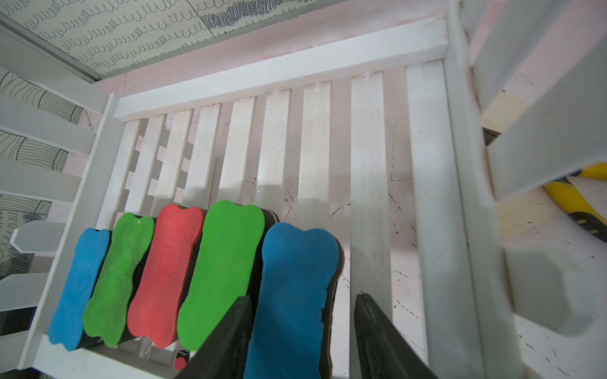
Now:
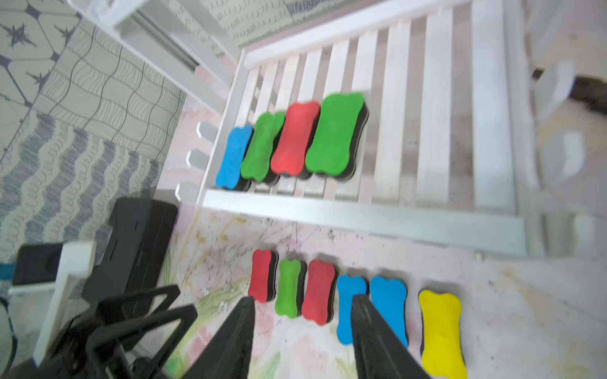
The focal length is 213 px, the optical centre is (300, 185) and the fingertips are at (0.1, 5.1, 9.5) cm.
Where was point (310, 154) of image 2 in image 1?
[184, 313]
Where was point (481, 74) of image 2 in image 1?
[424, 186]
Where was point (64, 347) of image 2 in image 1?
out of view
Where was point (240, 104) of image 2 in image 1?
[109, 178]
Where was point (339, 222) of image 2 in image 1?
out of view
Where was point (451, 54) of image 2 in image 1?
[385, 145]
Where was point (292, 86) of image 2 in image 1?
[180, 159]
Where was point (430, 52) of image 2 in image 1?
[358, 139]
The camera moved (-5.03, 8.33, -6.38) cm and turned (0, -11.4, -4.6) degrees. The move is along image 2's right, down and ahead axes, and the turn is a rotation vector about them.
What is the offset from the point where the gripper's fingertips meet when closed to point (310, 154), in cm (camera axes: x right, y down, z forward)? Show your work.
In image 1: (184, 313)
Lens distortion: small
Corrected for the turn = (184, 313) rotated by (0, 11.4, 4.6) degrees = (225, 295)
Shift in y = 295 - 154 = 141 px
Pixels from centre = 295 - 185 = 110 px
Depth = (focal length × move down - pixels from centre × move ahead) / shift = (213 × 8.33 - 110 × (-6.38)) / 141 = (1774.29 - (-701.8)) / 141 = 2476.09 / 141 = 17.6 cm
Right of the camera = (x - centre x) × depth / focal length = (310 - 300) × 17.6 / 213 = 0.8 cm
Down from the camera = (y - centre y) × depth / focal length = (154 - 185) × 17.6 / 213 = -2.6 cm
Offset = (right, down, depth) - fingertips = (0.8, -2.6, 17.6) - (0.1, 5.1, 9.5) = (0.7, -7.7, 8.1) cm
Between the fingers? no
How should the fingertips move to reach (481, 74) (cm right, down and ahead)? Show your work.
In image 1: (424, 186)
Lens distortion: small
Corrected for the turn = (424, 186) rotated by (0, 11.4, 4.6) degrees = (489, 200)
Shift in y = 200 - 74 = 126 px
Pixels from centre = 200 - 185 = 15 px
Depth = (focal length × move down - pixels from centre × move ahead) / shift = (213 × 8.33 - 15 × (-6.38)) / 126 = (1774.29 - (-95.7)) / 126 = 1869.99 / 126 = 14.8 cm
Right of the camera ≈ 12.6 cm
Down from the camera ≈ -7.2 cm
Offset = (right, down, depth) - fingertips = (12.6, -7.2, 14.8) - (0.1, 5.1, 9.5) = (12.5, -12.3, 5.3) cm
Between the fingers? no
